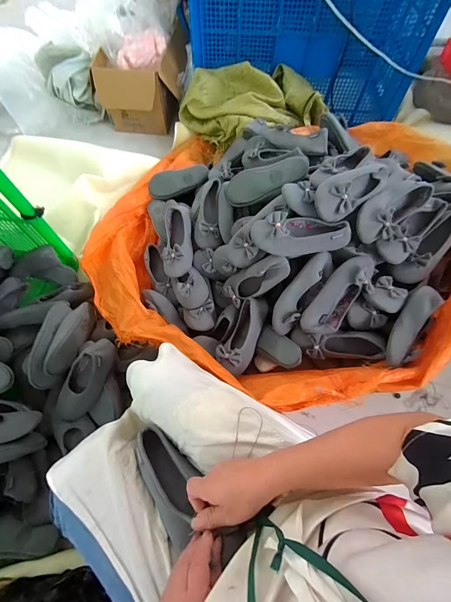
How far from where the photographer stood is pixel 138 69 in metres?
1.215

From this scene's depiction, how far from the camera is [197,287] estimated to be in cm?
79.8

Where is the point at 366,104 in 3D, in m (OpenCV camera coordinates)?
(0.718, -0.996, 1.410)

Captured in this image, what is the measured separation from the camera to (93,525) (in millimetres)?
392

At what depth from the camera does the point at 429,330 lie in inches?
28.60

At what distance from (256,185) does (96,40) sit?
1.199 m

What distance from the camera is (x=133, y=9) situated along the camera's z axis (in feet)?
4.128

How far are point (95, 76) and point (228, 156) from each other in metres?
0.774

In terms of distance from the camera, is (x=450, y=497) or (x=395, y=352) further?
(x=395, y=352)

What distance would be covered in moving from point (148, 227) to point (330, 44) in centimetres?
111.0

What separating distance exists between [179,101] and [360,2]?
0.806m

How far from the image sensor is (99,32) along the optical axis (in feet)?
4.122

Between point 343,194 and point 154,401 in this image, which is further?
point 343,194

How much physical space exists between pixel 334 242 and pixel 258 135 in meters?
0.586

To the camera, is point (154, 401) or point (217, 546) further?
point (154, 401)

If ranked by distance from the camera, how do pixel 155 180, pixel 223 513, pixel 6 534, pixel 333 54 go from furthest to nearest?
pixel 333 54, pixel 155 180, pixel 6 534, pixel 223 513

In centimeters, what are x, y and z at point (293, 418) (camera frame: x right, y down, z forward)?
(21.1, 36.5, 86.3)

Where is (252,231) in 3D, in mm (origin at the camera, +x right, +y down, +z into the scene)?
(67, -171, 684)

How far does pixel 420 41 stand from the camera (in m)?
1.168

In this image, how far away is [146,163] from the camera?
120.6cm

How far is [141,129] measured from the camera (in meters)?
1.446

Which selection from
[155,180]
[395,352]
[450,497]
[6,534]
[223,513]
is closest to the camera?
[450,497]

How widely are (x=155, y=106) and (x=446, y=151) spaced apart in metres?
1.231
